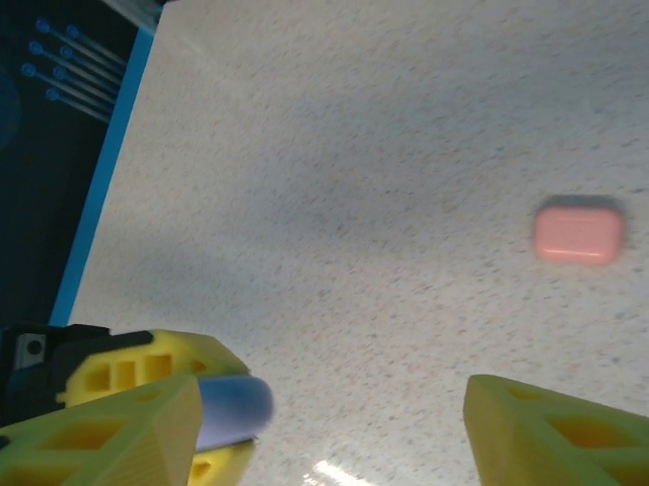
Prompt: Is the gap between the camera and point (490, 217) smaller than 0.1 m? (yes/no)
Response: No

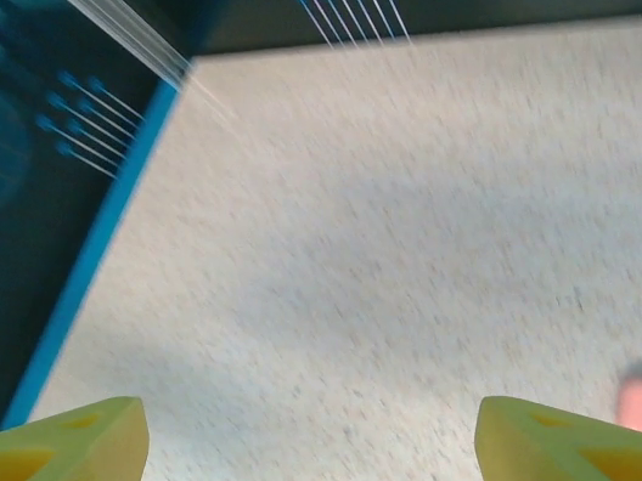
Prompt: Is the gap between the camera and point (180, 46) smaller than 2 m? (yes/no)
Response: Yes

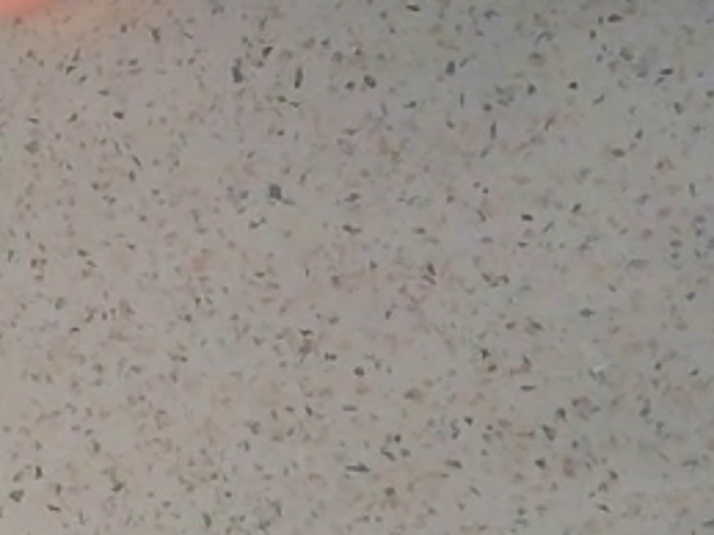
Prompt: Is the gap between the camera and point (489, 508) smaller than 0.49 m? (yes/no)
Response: Yes

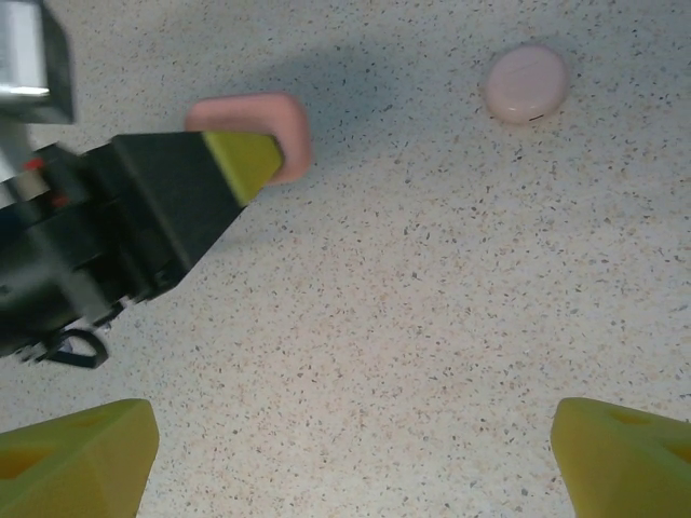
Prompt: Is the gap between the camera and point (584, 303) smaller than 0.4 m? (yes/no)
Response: Yes

